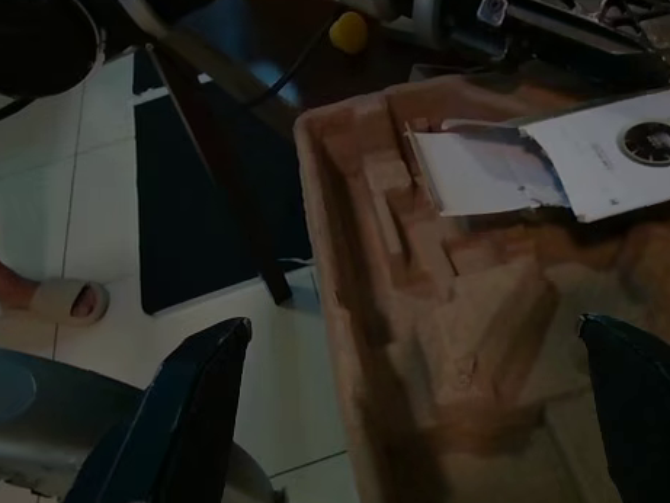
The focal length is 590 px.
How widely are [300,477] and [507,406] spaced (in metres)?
0.825

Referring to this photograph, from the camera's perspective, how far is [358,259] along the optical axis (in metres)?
0.260

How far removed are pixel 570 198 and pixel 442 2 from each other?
0.353 ft

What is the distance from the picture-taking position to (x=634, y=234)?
22.0cm

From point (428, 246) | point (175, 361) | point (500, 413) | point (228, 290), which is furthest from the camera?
point (228, 290)

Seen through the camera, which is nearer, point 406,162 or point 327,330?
point 327,330

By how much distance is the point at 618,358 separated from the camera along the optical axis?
94 millimetres

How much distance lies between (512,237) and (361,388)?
10.0 centimetres

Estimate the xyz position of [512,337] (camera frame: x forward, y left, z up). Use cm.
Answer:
(19.2, -5.9, -2.9)

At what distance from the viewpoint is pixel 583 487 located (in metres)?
0.175

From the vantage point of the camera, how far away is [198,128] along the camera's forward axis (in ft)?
2.718

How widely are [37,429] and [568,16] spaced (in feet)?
1.239

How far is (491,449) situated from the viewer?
0.612 ft

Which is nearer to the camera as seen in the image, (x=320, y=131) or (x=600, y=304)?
(x=600, y=304)

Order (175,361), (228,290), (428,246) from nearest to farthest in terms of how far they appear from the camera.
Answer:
(175,361) → (428,246) → (228,290)

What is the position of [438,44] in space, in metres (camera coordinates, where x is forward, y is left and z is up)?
(0.273, -0.048, 0.097)

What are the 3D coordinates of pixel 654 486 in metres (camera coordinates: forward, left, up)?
(0.080, -0.045, -0.033)

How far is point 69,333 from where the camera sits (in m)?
1.223

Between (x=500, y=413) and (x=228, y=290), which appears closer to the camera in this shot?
(x=500, y=413)

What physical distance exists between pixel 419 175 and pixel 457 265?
58 mm

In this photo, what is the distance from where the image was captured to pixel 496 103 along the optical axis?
0.282 m

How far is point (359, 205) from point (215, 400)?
199 mm

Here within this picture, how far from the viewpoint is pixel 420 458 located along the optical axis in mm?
186
